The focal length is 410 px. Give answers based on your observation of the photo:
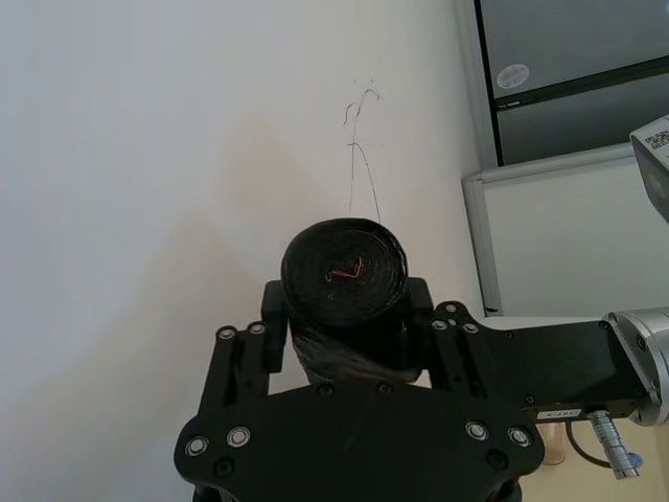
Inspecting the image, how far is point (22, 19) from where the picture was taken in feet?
0.426

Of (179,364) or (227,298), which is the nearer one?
(179,364)

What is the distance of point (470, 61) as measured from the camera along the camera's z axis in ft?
3.388

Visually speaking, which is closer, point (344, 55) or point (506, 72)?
point (344, 55)

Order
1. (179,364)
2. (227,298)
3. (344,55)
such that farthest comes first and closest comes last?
(344,55)
(227,298)
(179,364)

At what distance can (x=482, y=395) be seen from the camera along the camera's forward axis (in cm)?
13.2

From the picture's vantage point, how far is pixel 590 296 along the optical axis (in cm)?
89.4

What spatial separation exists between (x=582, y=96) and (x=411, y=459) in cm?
117.9

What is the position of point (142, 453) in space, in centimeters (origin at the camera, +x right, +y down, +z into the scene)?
(-7.8, 8.2, 16.6)

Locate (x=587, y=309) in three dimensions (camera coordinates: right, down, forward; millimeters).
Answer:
(564, 125, 903)

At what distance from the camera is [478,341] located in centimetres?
15.0

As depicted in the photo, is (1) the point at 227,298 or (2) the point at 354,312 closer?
(2) the point at 354,312

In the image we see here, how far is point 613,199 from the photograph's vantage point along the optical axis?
0.822 metres

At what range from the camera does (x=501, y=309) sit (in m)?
0.980

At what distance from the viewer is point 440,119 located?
29.16 inches

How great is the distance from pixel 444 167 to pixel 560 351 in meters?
0.600

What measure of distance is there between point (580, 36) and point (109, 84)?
1.147 metres

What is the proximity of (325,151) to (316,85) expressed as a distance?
0.162ft

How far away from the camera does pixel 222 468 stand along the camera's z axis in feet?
0.335

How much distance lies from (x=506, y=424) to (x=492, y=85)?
1145 millimetres

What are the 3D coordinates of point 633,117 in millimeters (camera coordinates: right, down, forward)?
(730, -328, 990)

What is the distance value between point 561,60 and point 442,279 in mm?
716

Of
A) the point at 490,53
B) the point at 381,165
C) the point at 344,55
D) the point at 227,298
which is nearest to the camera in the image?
the point at 227,298
